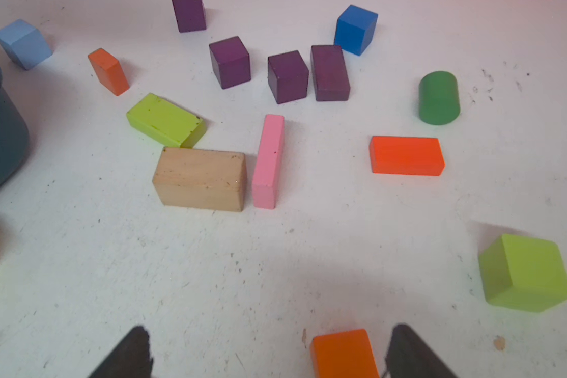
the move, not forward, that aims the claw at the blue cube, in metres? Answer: right: 0.084, up: 0.037
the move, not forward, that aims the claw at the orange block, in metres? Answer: right: 0.039, down: 0.082
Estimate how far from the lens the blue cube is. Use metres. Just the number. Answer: 0.333
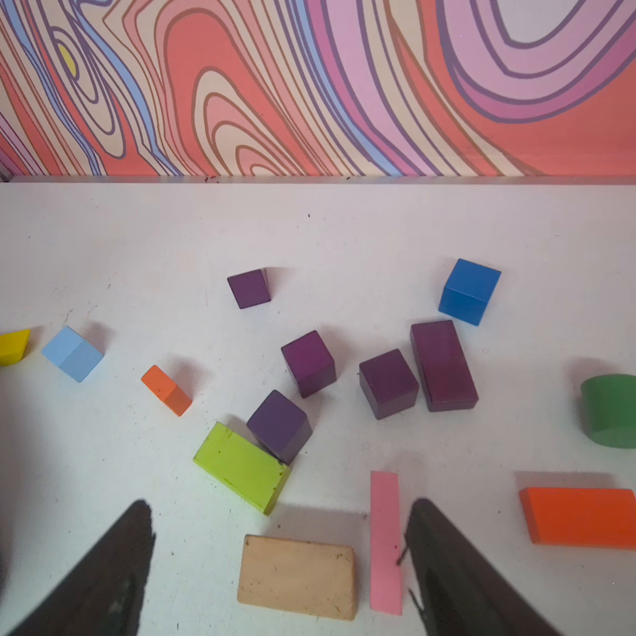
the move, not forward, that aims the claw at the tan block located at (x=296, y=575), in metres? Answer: right: 0.009, down: 0.109
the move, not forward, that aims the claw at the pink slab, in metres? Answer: right: 0.056, down: 0.096
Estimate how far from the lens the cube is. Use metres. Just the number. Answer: 0.233
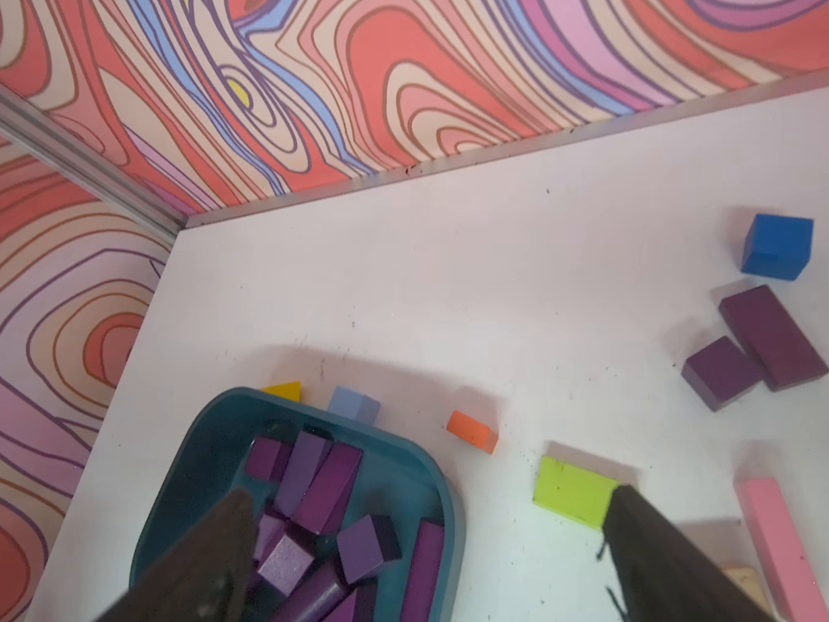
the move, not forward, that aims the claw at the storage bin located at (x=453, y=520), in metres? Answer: right: 0.013, down: 0.140
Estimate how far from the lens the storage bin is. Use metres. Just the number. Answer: 0.242
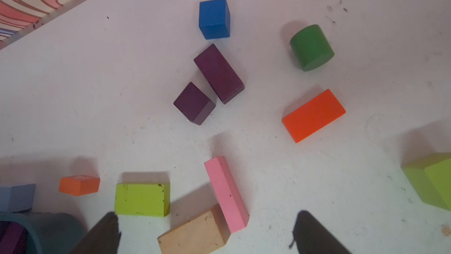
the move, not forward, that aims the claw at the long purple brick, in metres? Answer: right: 0.012, up: 0.007
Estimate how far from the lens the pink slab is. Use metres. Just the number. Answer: 0.197
